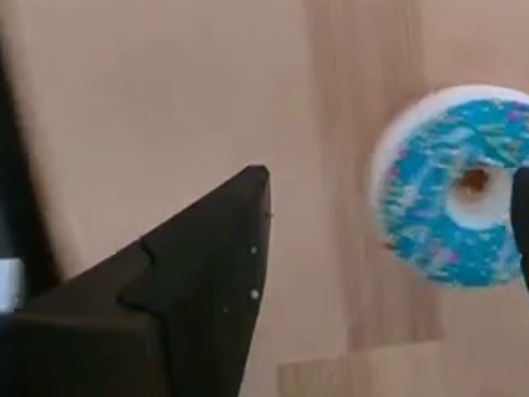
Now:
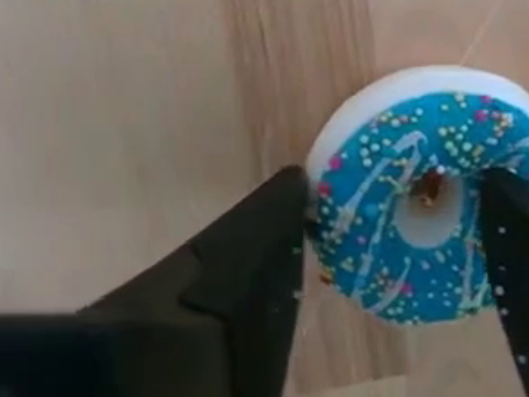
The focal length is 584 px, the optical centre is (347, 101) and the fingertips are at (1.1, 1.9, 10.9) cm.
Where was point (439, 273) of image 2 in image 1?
[480, 249]
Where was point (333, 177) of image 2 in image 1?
[400, 163]
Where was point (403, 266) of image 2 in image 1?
[453, 238]
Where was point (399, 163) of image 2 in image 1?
[453, 153]
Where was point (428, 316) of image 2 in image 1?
[466, 281]
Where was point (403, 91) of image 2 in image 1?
[450, 100]
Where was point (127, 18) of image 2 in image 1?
[235, 43]
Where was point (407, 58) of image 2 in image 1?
[450, 78]
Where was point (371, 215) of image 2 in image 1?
[430, 194]
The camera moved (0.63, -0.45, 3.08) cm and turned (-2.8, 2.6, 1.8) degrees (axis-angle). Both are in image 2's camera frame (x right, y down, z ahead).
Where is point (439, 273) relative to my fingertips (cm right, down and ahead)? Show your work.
In image 1: (480, 249)
Lens distortion: small
Without the rotation = (480, 249) rotated by (2.8, -2.6, -1.8) degrees = (455, 214)
Parallax in y = 214 - 273 = -59 px
Pixels from centre = 214 - 101 = 113 px
Depth = (focal length * move down - pixels from centre * move ahead) / parallax = (584 * (-0.45) - 113 * 3.08) / (-59) = (-262.8 - 348.04) / (-59) = -610.84 / (-59) = 10.4 cm
Right of the camera = (x - centre x) * depth / focal length = (439 - 347) * 10.4 / 584 = 1.6 cm
Down from the camera = (y - centre y) * depth / focal length = (273 - 101) * 10.4 / 584 = 3.1 cm
Offset = (right, down, depth) - fingertips = (1.6, 3.1, 10.4) - (1.1, 1.9, 10.9) = (0.5, 1.2, -0.5) cm
Between the fingers? yes
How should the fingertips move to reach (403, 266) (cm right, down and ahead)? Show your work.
In image 1: (453, 238)
Lens distortion: small
Without the rotation = (453, 238) rotated by (2.8, -2.6, -1.8) degrees = (429, 204)
Parallax in y = 204 - 266 = -62 px
Pixels from centre = 204 - 101 = 103 px
Depth = (focal length * move down - pixels from centre * move ahead) / parallax = (584 * (-0.45) - 103 * 3.08) / (-62) = (-262.8 - 317.24) / (-62) = -580.04 / (-62) = 9.4 cm
Right of the camera = (x - centre x) * depth / focal length = (403 - 347) * 9.4 / 584 = 0.9 cm
Down from the camera = (y - centre y) * depth / focal length = (266 - 101) * 9.4 / 584 = 2.7 cm
Offset = (right, down, depth) - fingertips = (0.9, 2.7, 9.4) - (1.1, 1.9, 10.9) = (-0.2, 0.8, -1.5) cm
Between the fingers? yes
